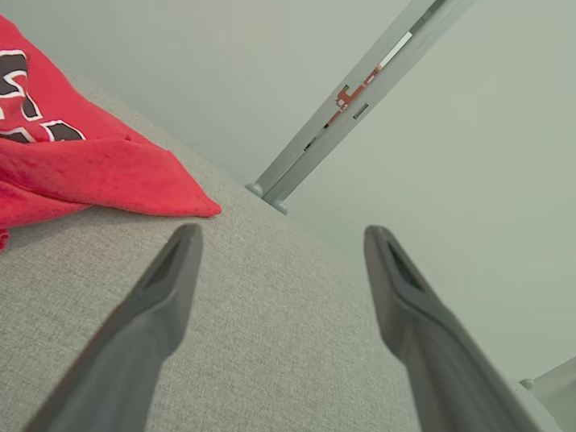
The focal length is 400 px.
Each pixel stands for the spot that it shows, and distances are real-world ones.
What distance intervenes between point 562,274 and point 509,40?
58.4 cm

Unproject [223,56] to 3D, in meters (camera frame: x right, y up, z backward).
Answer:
(-0.112, 0.281, -0.683)

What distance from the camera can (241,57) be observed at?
68.5 centimetres

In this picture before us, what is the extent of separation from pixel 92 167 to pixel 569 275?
1076 mm

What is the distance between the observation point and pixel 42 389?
18.0 centimetres

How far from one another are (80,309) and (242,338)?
114mm

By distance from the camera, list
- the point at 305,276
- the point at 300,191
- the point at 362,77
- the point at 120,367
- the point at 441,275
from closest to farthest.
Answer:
the point at 120,367 → the point at 305,276 → the point at 362,77 → the point at 300,191 → the point at 441,275

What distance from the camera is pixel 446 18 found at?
0.660 metres

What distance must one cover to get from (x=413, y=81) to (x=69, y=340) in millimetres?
687

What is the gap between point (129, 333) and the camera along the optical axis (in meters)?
0.070

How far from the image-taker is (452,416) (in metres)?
0.063

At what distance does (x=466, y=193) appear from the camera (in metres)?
0.830

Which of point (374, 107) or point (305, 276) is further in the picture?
point (374, 107)

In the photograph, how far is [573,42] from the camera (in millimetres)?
680

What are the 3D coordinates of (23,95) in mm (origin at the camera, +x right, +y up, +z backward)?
(-146, 67, -209)

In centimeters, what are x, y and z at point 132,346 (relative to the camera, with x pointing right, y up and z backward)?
(-2.8, -2.3, -6.9)

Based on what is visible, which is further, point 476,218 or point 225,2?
point 476,218

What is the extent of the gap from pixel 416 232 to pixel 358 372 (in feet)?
1.925

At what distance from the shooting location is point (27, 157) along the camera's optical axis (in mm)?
201

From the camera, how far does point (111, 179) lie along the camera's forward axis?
0.264 metres

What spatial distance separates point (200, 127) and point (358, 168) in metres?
0.324

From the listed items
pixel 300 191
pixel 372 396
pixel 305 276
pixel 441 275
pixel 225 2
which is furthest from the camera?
pixel 441 275

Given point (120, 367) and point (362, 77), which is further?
point (362, 77)
